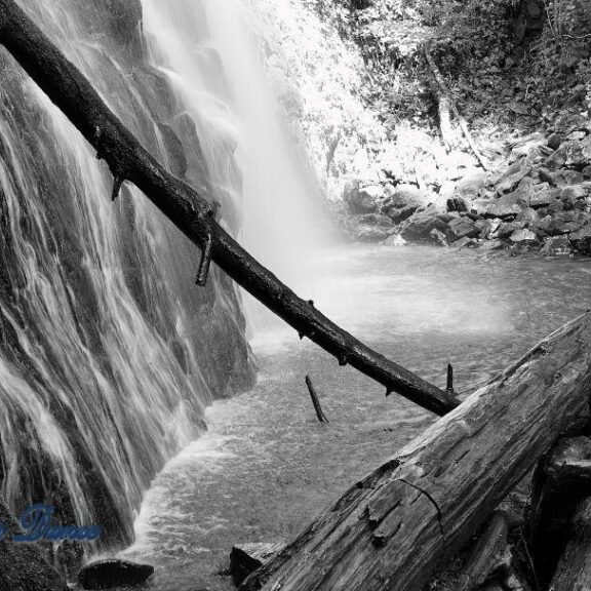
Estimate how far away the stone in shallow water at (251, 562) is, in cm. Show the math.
Edges: (233, 584), (283, 543)
Physical size ≈ 41.3 cm
Size in the image = sqrt((283 - 233)^2 + (584 - 543)^2) = 65 px
Focal length ≈ 620 px
Distance = focal length * physical size / size in the image = 620 * 41.3 / 65 = 393.9 cm
